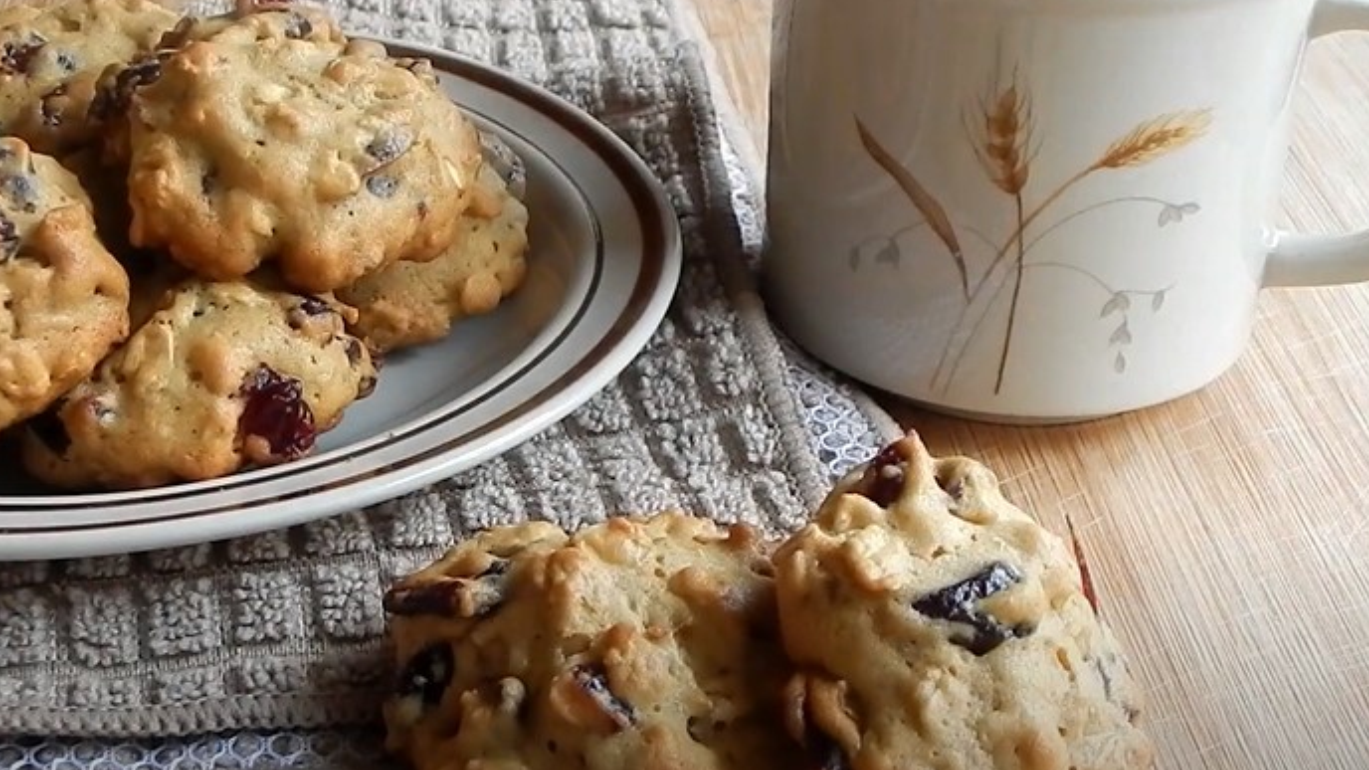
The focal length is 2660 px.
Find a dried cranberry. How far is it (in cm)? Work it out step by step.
Pixel: (970, 613)
Endpoints: (914, 609), (1029, 627)
Apparent size = √((1029 - 914)² + (627 - 609)²) = 116 px
Real size ≈ 1.6 cm
Depth = focal length · real size / apparent size = 2660 · 1.6 / 116 = 36.7 cm
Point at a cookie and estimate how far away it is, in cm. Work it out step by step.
Pixel: (205, 386)
Endpoints: (22, 454), (349, 335)
Apparent size = √((349 - 22)² + (454 - 335)²) = 348 px
Real size ≈ 5.4 cm
Depth = focal length · real size / apparent size = 2660 · 5.4 / 348 = 41.3 cm
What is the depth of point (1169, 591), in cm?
42.8
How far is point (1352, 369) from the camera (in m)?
0.483
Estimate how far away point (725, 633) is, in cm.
37.0
